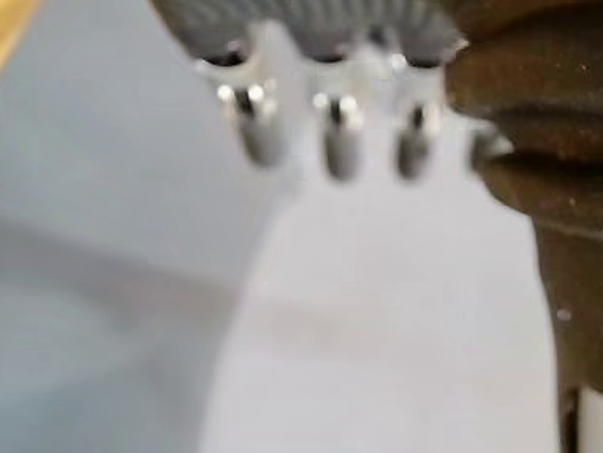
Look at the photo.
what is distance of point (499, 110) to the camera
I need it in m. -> It's 0.063 m away.
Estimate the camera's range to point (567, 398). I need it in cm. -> The camera is 6.7 cm from point (567, 398).
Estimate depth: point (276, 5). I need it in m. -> I'd say 0.103 m.
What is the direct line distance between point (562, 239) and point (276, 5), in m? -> roughly 0.074 m
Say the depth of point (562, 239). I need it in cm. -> Point (562, 239) sits about 6.0 cm away.
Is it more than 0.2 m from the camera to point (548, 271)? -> no
